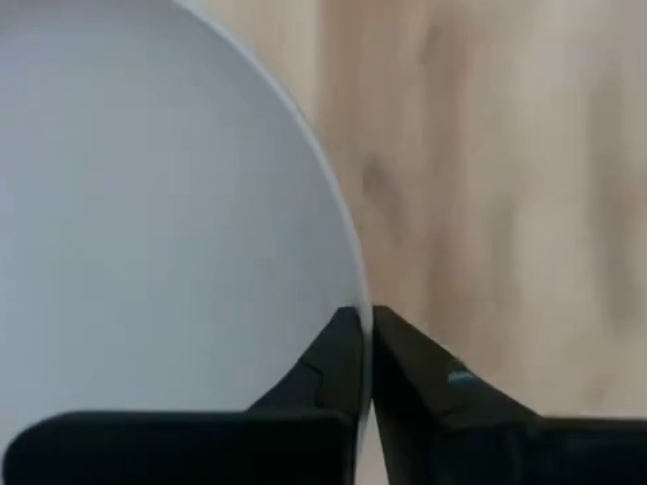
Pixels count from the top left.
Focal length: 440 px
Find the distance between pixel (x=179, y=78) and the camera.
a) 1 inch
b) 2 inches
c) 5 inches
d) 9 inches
c
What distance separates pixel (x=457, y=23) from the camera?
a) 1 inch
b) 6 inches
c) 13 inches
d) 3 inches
b
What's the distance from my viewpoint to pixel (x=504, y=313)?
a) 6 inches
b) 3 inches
a
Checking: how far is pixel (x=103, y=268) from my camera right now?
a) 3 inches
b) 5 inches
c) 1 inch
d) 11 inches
b
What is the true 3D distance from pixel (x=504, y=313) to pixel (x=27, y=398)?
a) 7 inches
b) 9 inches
a
